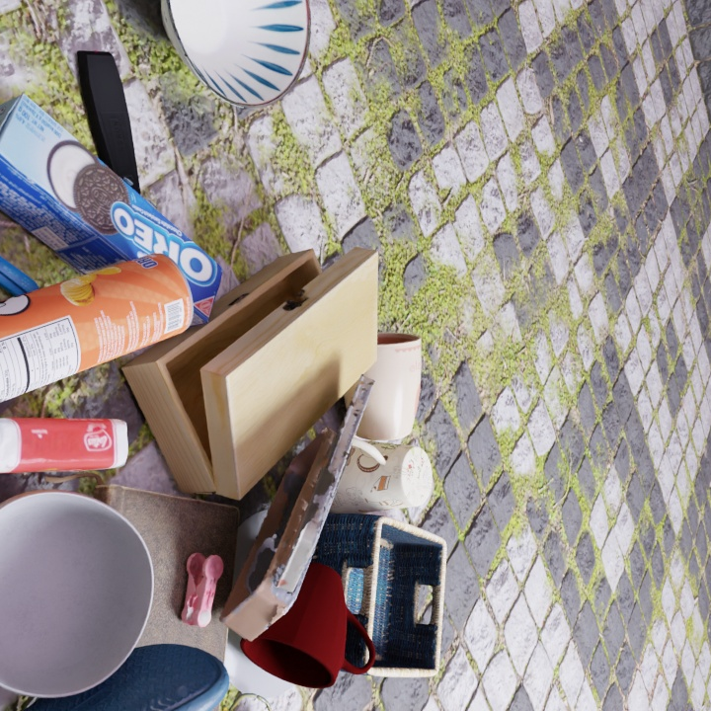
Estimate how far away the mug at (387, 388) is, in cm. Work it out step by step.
Edges: (399, 332), (384, 442)
Real size ≈ 11.8 cm
Apparent size = √((399 - 384)² + (442 - 332)²) = 111 px
Focal length ≈ 910 px
Distance from the camera = focal length × real size / apparent size = 910 × 11.8 / 111 = 96.7 cm
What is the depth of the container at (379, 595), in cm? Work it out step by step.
Edges: (379, 516), (379, 676)
Real size ≈ 16.0 cm
Apparent size = 676 - 516 = 160 px
Distance from the camera = focal length × real size / apparent size = 910 × 16.0 / 160 = 91.0 cm
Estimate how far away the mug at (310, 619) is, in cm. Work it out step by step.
Edges: (339, 573), (255, 665)
Real size ≈ 10.8 cm
Apparent size = √((339 - 255)² + (665 - 573)²) = 125 px
Distance from the camera = focal length × real size / apparent size = 910 × 10.8 / 125 = 78.6 cm
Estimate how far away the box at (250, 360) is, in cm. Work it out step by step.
Edges: (145, 421), (378, 255)
Real size ≈ 25.3 cm
Apparent size = √((378 - 145)² + (421 - 255)²) = 286 px
Distance from the camera = focal length × real size / apparent size = 910 × 25.3 / 286 = 80.5 cm
